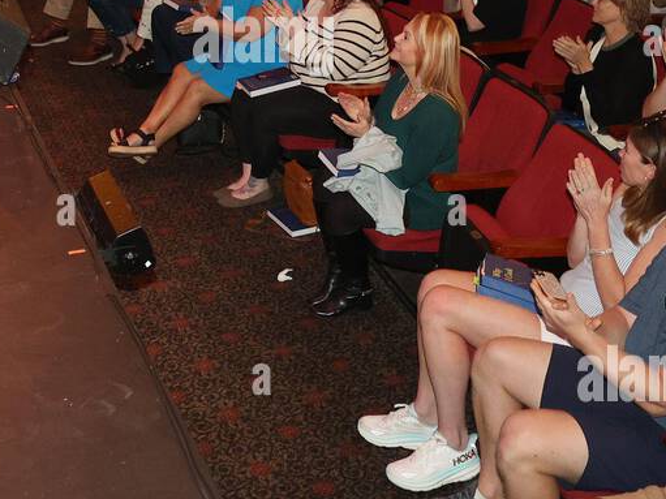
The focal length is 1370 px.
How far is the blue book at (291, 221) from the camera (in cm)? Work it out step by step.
Opposite edges: (268, 210), (310, 236)
Real size: about 18.6 cm
Size in the image = sqrt((310 - 268)^2 + (236 - 210)^2) = 49 px
Depth = focal length * real size / size in the image = 1370 * 18.6 / 49 = 520.0 cm
